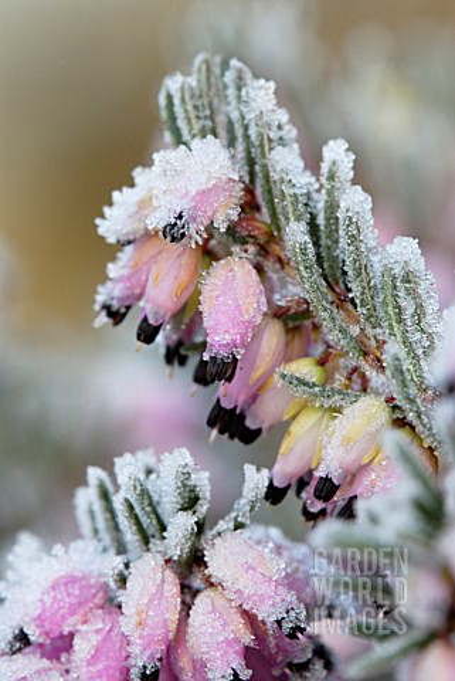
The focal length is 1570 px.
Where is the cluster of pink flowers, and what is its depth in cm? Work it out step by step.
Location: (241, 324)
Edge pixels: (136, 170), (352, 517)
Span in pixels = sqrt((352 - 136)^2 + (517 - 170)^2) = 409 px
Physical span ≈ 2.3 cm
Depth = focal length * physical span / span in pixels = 1570 * 2.3 / 409 = 8.8 cm
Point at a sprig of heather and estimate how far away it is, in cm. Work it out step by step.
Location: (275, 288)
Edge pixels: (165, 80), (386, 484)
Span in pixels = sqrt((386 - 165)^2 + (484 - 80)^2) = 460 px
Physical span ≈ 2.6 cm
Depth = focal length * physical span / span in pixels = 1570 * 2.6 / 460 = 8.9 cm
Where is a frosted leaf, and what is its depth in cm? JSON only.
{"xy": [360, 254], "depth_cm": 8.7}
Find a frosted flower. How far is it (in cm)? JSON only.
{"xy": [248, 382], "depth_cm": 9.0}
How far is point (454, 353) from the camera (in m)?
0.076
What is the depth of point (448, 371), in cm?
7.6
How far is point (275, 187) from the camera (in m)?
0.091
